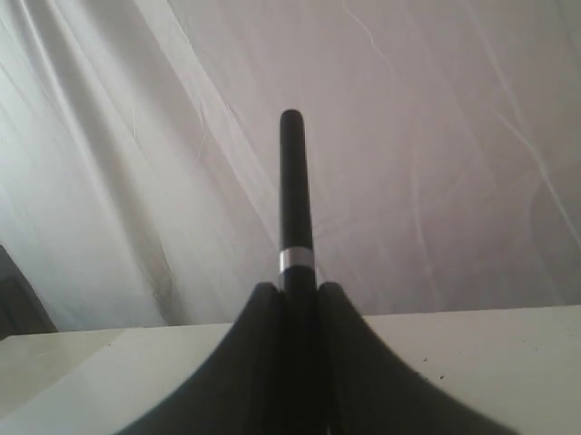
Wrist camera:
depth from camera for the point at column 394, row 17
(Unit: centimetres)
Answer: 41
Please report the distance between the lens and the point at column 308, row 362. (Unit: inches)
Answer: 4
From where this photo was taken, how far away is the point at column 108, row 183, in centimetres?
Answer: 94
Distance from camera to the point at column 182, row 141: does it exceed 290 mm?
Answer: yep
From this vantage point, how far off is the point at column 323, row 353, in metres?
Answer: 0.09
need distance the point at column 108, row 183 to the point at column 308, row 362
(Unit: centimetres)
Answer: 92
